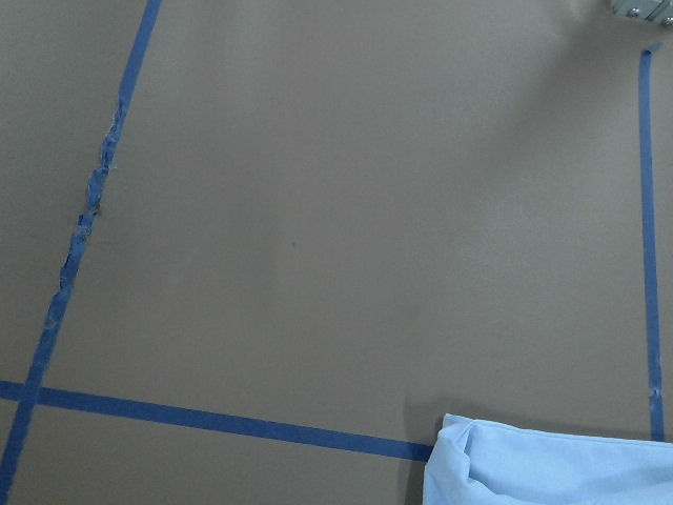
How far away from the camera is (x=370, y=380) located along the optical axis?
33.9 cm

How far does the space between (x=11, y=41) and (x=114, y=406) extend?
28.2 cm

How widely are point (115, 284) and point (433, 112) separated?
0.279 m

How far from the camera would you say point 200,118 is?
1.219ft

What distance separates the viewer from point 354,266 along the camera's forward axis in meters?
0.360

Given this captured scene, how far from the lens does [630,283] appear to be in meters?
0.392

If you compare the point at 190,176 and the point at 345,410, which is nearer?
the point at 345,410

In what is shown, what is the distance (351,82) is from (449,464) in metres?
0.296

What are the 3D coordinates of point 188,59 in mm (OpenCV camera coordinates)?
(-116, -153, 383)

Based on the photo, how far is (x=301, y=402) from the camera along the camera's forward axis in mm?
328

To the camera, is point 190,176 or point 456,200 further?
point 456,200

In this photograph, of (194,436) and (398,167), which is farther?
(398,167)

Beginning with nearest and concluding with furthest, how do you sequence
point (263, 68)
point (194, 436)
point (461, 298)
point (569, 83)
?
point (194, 436), point (461, 298), point (263, 68), point (569, 83)

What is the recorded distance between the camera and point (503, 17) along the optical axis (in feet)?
1.459

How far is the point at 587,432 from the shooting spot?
352mm

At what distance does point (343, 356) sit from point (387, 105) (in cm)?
20.5

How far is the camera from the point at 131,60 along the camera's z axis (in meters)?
0.375

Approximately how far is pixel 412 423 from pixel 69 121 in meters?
0.326

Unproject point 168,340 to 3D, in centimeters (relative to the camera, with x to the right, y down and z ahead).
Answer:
(-11.2, 5.7, 32.6)

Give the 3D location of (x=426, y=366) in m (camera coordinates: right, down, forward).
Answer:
(0.064, 0.079, 0.348)

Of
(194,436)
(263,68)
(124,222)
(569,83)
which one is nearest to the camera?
(194,436)

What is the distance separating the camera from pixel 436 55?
0.422 metres

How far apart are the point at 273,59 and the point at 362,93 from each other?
0.076 metres
